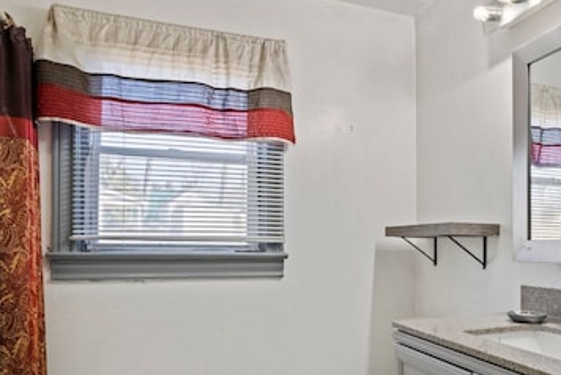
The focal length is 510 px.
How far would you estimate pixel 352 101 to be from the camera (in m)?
2.66

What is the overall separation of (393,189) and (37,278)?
1663 mm

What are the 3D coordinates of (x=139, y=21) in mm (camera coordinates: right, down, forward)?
(-586, -701, 2398)

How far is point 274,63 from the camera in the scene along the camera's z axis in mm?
2487

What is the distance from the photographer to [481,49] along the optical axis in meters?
2.22

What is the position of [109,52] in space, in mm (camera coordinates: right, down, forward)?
(-695, -549, 2335)

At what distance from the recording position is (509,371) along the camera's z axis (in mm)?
1111

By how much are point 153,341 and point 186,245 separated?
1.47ft

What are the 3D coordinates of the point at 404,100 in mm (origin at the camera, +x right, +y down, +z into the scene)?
(672, -465, 2735)

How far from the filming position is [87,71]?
90.2 inches

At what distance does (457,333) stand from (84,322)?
1565mm

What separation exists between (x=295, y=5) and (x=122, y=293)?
1.59 metres

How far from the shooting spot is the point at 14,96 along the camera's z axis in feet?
6.95

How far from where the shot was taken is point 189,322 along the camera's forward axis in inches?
91.9

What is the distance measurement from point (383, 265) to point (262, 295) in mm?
662

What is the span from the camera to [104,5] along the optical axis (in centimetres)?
241

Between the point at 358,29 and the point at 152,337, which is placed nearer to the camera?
the point at 152,337

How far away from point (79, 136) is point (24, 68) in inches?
12.2

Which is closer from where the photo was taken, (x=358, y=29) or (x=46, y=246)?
(x=46, y=246)

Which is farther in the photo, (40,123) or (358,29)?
(358,29)

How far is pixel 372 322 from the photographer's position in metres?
2.56
